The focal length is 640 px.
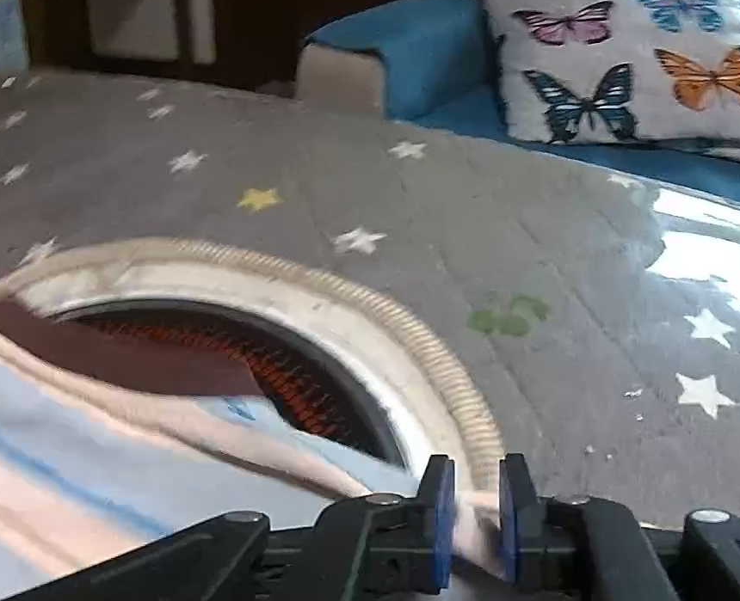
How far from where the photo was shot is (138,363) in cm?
25.0

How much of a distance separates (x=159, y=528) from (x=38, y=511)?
0.159 ft

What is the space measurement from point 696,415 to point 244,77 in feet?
8.274

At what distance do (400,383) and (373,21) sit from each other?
1139 mm

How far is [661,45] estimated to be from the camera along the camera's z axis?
1150mm

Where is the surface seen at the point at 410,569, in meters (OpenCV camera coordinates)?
(0.005, 0.041, 0.092)

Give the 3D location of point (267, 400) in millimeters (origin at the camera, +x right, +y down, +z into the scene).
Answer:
(-39, 37, 234)

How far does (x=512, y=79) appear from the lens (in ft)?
4.107

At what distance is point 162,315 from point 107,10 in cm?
280.8

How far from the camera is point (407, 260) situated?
11.90 inches

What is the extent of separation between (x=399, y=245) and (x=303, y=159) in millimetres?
117

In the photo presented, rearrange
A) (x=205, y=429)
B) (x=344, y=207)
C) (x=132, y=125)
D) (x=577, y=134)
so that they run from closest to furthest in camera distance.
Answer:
(x=205, y=429), (x=344, y=207), (x=132, y=125), (x=577, y=134)

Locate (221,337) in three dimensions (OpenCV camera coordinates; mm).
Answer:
(-63, 15, 264)

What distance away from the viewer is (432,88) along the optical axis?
4.102ft

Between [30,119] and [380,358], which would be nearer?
[380,358]

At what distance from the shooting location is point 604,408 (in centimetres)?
22.2

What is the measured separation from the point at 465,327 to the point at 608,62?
3.689ft

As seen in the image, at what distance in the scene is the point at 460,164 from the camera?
385mm

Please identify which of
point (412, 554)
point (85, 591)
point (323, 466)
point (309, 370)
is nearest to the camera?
point (85, 591)

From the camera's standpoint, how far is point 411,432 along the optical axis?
220 mm

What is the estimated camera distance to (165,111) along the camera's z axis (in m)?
0.479

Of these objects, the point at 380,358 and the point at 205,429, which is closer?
the point at 205,429
